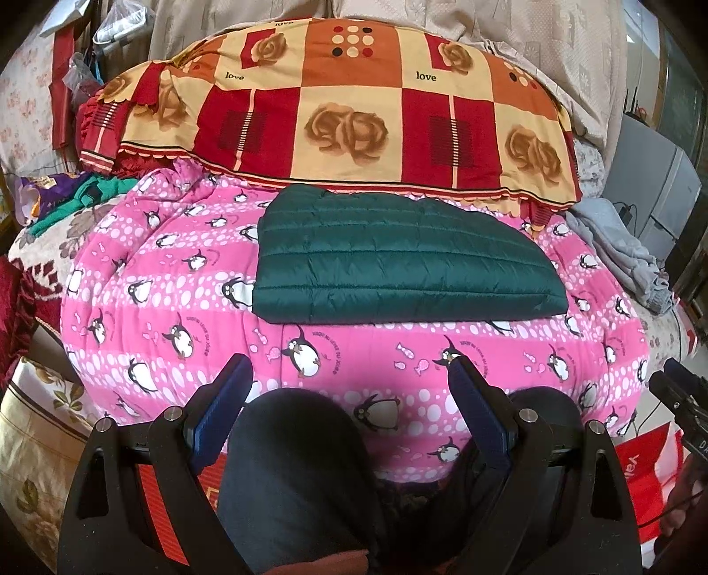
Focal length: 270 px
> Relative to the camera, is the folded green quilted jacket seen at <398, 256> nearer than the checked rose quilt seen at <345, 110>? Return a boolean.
true
